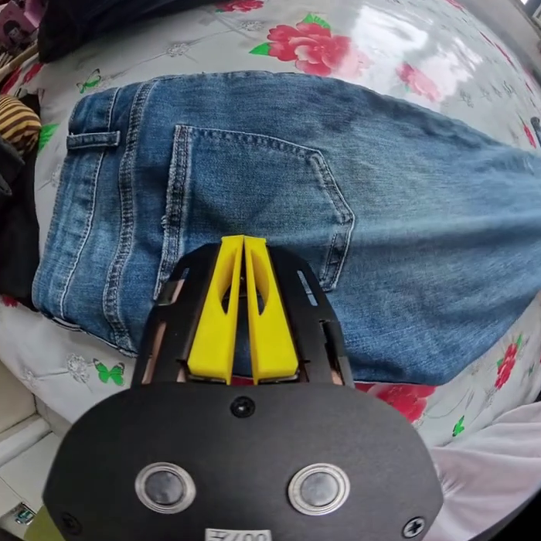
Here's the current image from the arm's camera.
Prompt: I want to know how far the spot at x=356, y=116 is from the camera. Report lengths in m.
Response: 0.166 m

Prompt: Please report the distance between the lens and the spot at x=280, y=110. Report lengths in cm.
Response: 14.9 cm

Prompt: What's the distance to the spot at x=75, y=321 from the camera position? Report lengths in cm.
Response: 12.4 cm

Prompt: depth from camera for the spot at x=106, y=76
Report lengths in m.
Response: 0.163 m

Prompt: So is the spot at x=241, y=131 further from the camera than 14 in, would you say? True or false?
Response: false

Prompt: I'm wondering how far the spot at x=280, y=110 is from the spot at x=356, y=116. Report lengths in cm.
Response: 8.0 cm

